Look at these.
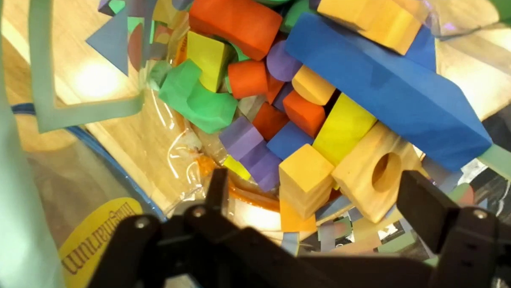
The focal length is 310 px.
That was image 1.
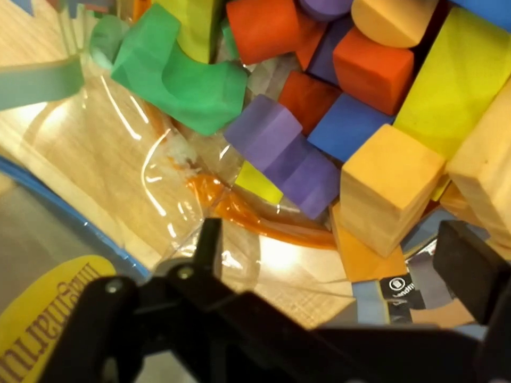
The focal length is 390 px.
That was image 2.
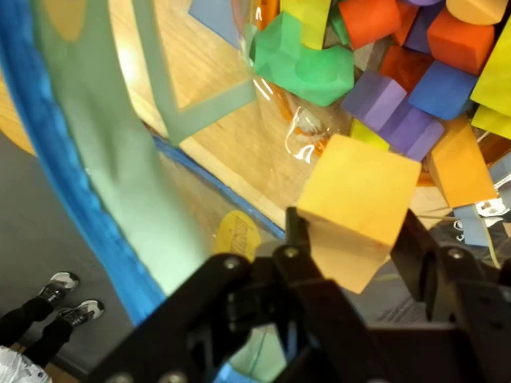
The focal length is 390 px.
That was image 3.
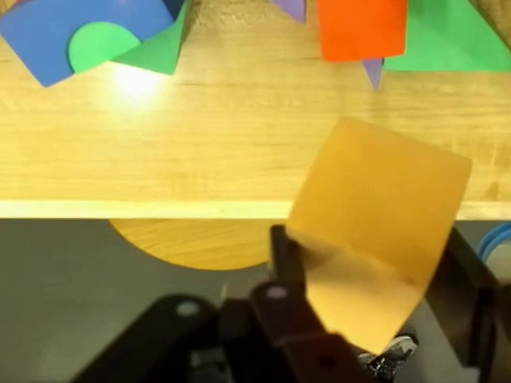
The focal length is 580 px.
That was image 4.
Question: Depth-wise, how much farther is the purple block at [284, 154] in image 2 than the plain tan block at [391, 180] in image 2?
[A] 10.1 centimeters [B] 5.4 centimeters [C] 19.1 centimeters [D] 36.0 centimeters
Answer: [B]

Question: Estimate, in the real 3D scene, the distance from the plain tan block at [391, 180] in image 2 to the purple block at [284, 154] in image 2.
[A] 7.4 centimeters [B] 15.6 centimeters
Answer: [A]

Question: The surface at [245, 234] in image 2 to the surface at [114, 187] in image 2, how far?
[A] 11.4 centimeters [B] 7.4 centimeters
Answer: [A]

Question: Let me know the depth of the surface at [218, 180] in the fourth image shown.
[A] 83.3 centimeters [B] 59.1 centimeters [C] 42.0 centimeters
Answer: [C]

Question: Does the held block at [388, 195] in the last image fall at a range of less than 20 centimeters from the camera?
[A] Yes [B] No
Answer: [A]

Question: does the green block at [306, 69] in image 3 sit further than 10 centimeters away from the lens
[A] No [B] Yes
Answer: [B]

